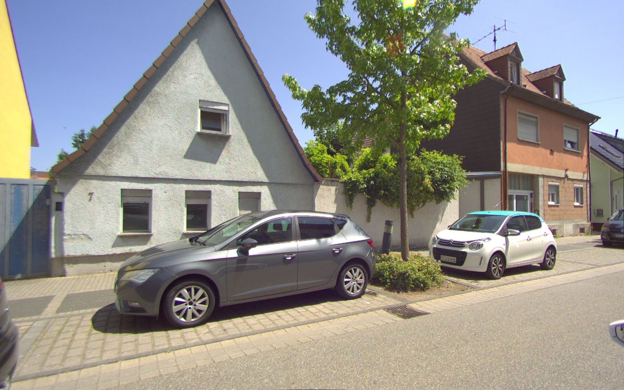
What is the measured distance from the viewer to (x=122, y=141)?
737 cm

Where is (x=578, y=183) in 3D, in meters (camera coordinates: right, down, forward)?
(16.11, -0.80, 19.53)

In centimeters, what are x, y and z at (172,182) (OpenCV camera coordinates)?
(-353, -35, 796)

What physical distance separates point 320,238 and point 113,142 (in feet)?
17.8

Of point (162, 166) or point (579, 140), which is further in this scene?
point (579, 140)

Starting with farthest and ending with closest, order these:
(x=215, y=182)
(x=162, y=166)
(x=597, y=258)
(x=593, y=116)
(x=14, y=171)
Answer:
(x=593, y=116), (x=14, y=171), (x=597, y=258), (x=215, y=182), (x=162, y=166)

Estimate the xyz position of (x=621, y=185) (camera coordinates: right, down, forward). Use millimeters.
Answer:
(22426, -860, 23347)

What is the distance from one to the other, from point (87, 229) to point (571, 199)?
24.0m

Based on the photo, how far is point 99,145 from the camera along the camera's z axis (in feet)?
23.5

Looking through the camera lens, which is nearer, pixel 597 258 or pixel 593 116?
pixel 597 258

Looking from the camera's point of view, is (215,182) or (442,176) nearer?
(215,182)

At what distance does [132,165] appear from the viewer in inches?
295

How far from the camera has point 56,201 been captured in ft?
22.5

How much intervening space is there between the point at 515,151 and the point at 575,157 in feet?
23.1

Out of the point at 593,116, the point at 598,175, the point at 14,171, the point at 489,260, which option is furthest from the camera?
the point at 598,175

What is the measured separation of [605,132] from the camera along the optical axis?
31.1 m

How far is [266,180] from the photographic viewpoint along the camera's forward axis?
9.19 meters

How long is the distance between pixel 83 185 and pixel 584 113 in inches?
985

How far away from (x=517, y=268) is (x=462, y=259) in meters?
2.00

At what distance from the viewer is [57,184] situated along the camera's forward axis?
680 cm

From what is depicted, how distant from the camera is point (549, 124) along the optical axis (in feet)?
58.1

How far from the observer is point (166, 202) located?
787 cm

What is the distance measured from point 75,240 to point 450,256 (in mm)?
8362
